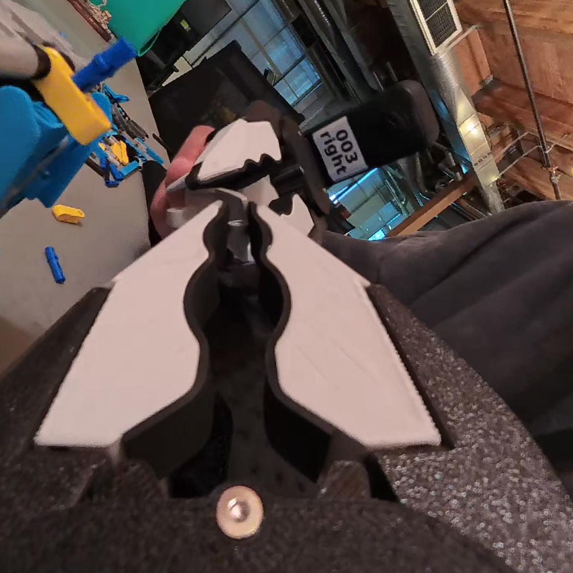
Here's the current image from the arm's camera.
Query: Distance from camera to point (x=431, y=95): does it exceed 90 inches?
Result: Yes.
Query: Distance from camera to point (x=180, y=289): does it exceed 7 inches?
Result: No.
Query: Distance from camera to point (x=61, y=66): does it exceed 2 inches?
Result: Yes.
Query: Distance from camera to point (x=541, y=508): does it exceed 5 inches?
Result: No.
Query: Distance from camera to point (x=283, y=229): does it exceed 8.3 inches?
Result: No.
